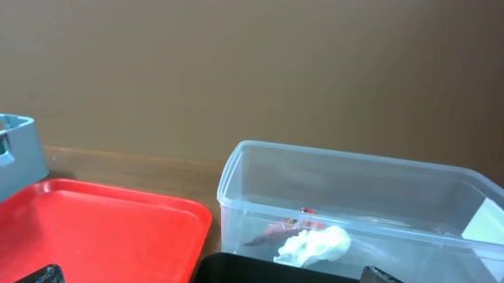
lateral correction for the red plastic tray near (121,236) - Left.
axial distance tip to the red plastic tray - 25 centimeters.
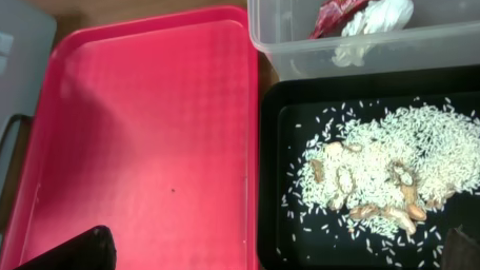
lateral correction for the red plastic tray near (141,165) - Left.
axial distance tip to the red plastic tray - 27 centimeters.
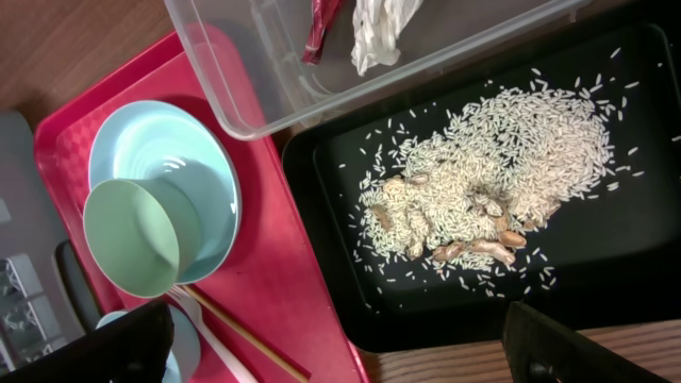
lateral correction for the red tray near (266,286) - Left.
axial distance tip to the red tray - 20 centimeters.
